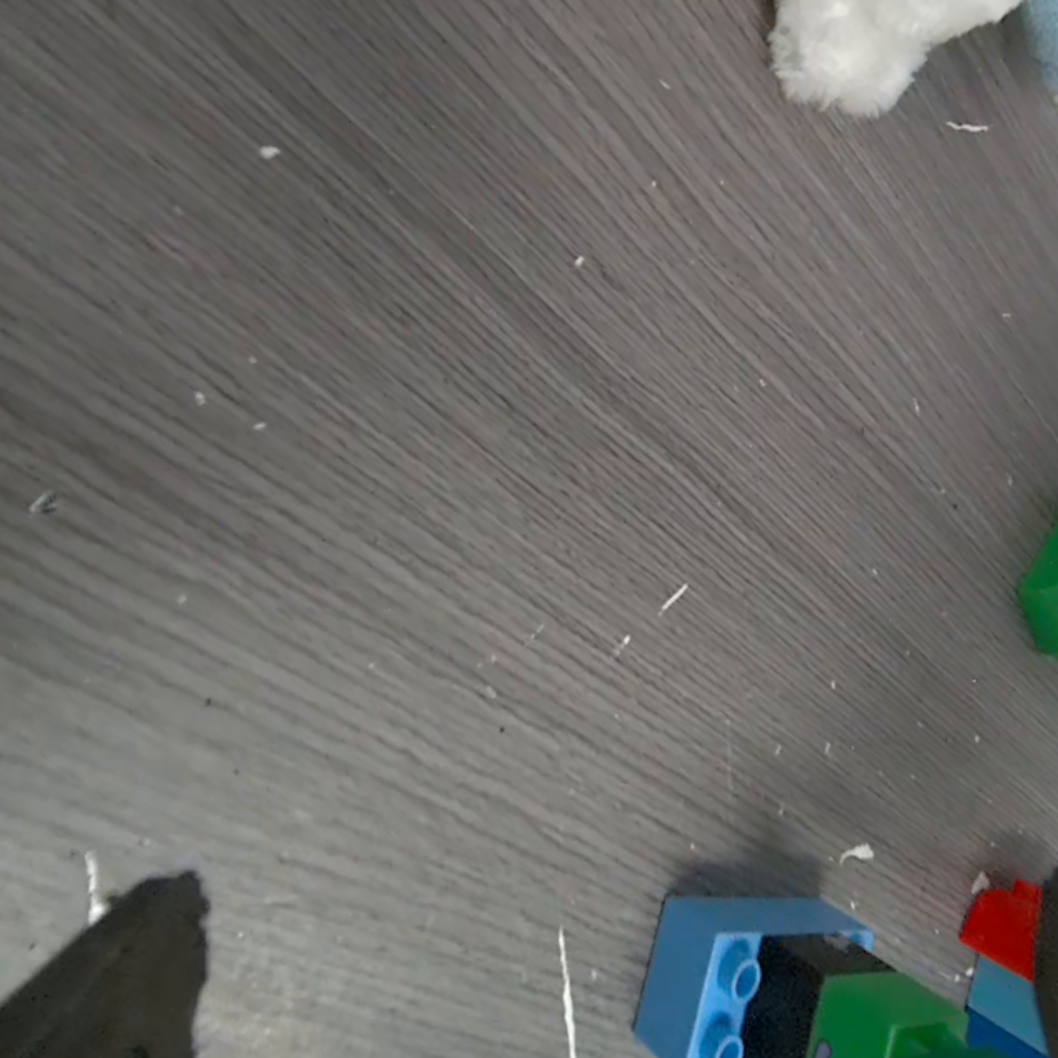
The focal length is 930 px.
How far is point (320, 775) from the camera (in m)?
0.174
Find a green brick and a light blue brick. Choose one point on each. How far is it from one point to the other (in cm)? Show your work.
Green brick: pixel (884, 1021), depth ≈ 19.9 cm
Light blue brick: pixel (701, 981), depth ≈ 21.6 cm
Offset across the image ≈ 3.8 cm
Depth offset = 21.6 - 19.9 = 1.7 cm
Total distance = √(offset across the image² + depth offset²) = √(3.8² + 1.7²) = 4.2 cm
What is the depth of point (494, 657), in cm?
19.6
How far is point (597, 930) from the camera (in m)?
0.217
